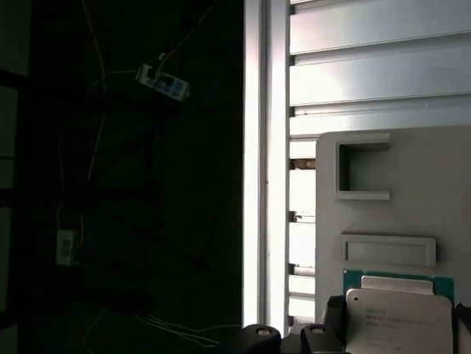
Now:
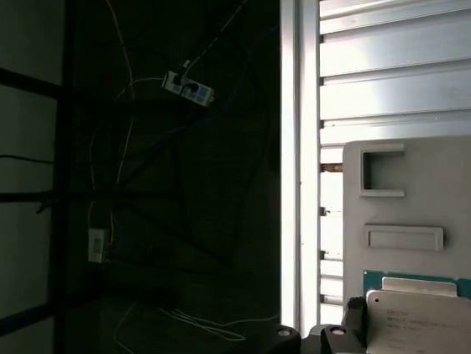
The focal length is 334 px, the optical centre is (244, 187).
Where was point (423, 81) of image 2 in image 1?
[412, 61]
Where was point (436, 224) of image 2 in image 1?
[428, 233]
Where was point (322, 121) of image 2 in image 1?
[293, 108]
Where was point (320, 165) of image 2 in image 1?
[289, 160]
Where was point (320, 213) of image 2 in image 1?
[289, 219]
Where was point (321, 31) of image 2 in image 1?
[292, 0]
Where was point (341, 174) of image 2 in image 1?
[314, 172]
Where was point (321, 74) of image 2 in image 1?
[292, 51]
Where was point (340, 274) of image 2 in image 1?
[311, 292]
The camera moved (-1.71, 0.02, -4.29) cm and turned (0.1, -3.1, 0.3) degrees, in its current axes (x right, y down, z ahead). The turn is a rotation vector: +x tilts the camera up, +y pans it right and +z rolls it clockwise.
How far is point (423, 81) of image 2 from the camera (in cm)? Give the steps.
Match in image 1: (412, 61)
Lens distortion: small
Corrected for the turn = (412, 61) rotated by (-0.1, 3.1, -0.3) degrees = (434, 57)
Shift in y = 57 − 81 = -24 px
Pixels from centre = 57 − 187 = -130 px
Depth = (focal length × move down − pixels from centre × move ahead) / shift = (334 × 0.02 − (-130) × (-4.29)) / (-24) = (6.68 − 557.7) / (-24) = -551.02 / (-24) = 23.0 cm
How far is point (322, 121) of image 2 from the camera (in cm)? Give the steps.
Match in image 1: (293, 108)
Lens distortion: small
Corrected for the turn = (293, 108) rotated by (-0.1, 3.1, -0.3) degrees = (311, 108)
Shift in y = 108 − 121 = -13 px
Pixels from centre = 108 − 187 = -79 px
Depth = (focal length × move down − pixels from centre × move ahead) / shift = (334 × 0.02 − (-79) × (-4.29)) / (-13) = (6.68 − 338.91) / (-13) = -332.23 / (-13) = 25.6 cm
